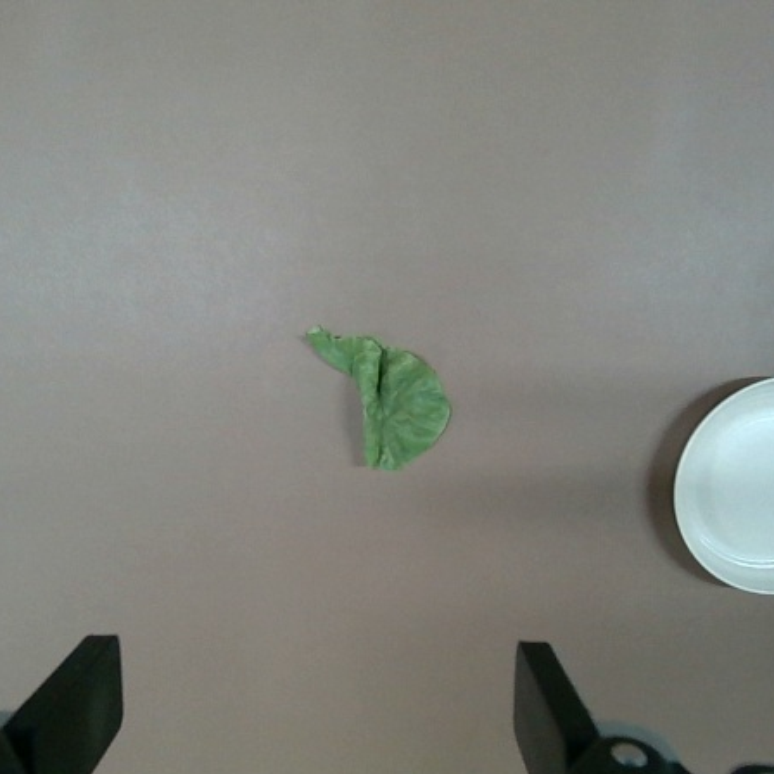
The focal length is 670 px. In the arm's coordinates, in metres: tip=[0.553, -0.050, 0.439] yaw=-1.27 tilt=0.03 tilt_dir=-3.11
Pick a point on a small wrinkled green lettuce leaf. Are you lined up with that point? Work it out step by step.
Small wrinkled green lettuce leaf: pixel (403, 398)
Where the gripper would land: (354, 432)
Error right in the image ~ 0.043 m
Error up in the image ~ 0.032 m
Image right, in the arm's axes = (cos(yaw), sin(yaw)) = (cos(-1.27), sin(-1.27)) = (0.296, -0.955)
Image up, in the arm's axes = (-sin(yaw), cos(yaw)) = (0.955, 0.296)
Move = error right * image right + error up * image up = 0.043 * (0.296, -0.955) + 0.032 * (0.955, 0.296) = (0.043, -0.032) m
Goal = tip + move = (0.553, -0.050) + (0.043, -0.032) = (0.596, -0.082) m
Distance to move = sqrt(0.043**2 + (-0.032)**2) = 0.054 m
Lined up (within 0.02 m)? 0.054 >= 0.02, so no
